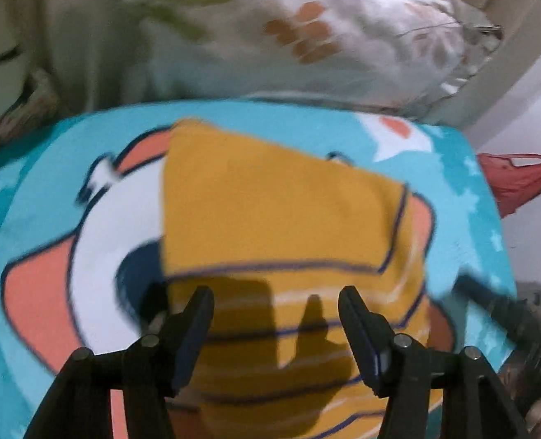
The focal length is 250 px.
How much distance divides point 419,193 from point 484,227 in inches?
7.37

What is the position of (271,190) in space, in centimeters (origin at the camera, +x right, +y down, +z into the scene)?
(0.1, -2.3, 20.0)

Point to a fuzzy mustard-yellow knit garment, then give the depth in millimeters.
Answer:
(280, 236), 179 millimeters

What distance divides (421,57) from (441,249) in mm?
256

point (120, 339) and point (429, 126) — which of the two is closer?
point (120, 339)

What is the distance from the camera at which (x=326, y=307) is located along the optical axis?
158mm

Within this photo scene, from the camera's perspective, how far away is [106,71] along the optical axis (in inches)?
8.97

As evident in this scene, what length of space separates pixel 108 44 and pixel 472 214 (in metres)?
0.58

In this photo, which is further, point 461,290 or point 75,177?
point 75,177

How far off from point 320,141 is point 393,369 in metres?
0.27

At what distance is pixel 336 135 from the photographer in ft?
0.99

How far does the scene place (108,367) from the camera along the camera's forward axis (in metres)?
0.06

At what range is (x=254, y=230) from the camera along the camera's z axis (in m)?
0.18

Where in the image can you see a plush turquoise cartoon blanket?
(33, 178)

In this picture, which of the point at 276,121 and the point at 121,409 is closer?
the point at 121,409

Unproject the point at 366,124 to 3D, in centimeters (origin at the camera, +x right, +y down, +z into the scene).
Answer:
(13.6, -13.6, 32.5)

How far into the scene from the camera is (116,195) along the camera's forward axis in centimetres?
20.5

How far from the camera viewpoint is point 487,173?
0.47 m

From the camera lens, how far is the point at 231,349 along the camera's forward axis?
137 mm
